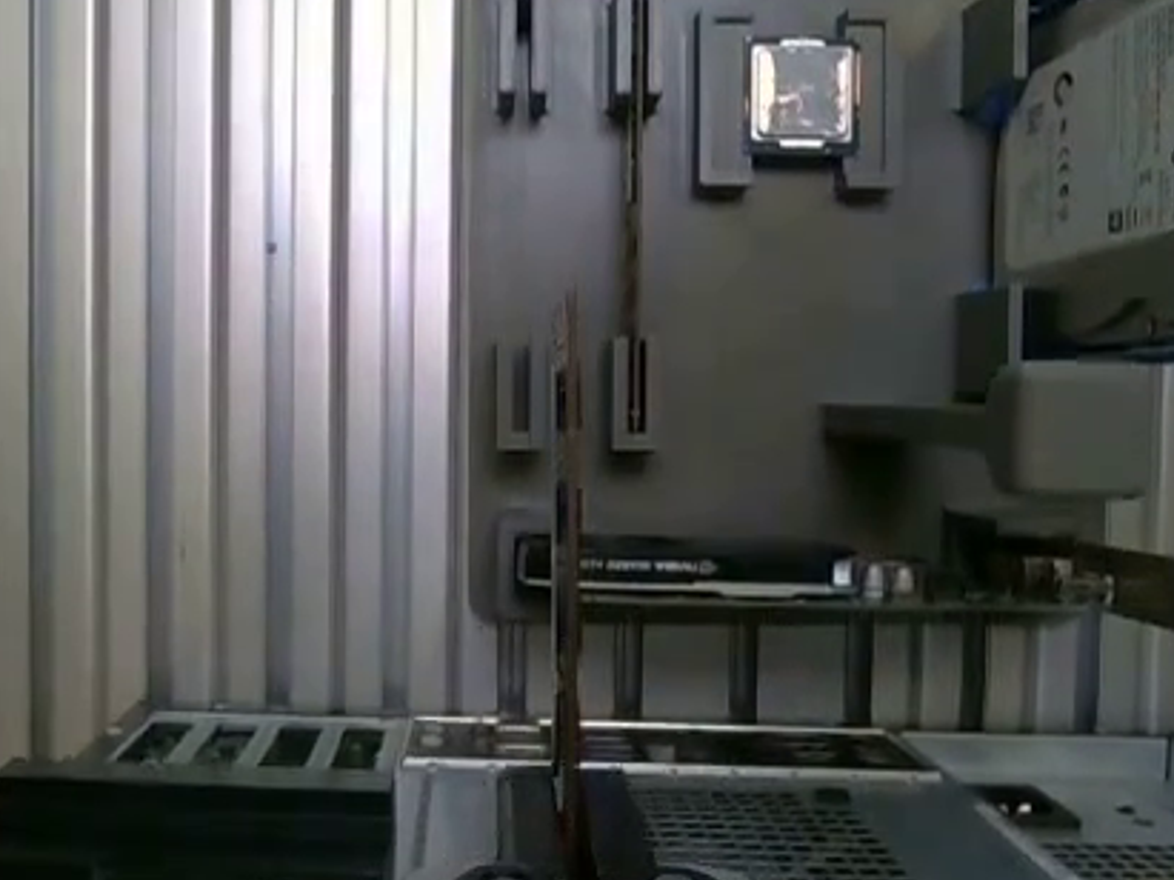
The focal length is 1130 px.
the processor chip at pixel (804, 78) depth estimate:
0.35 metres
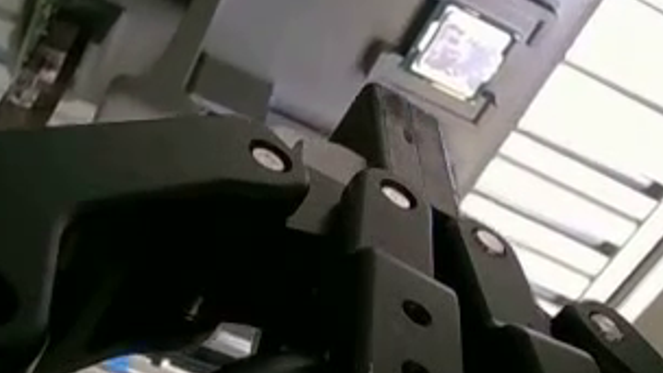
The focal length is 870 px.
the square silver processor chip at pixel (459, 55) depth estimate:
0.36 metres
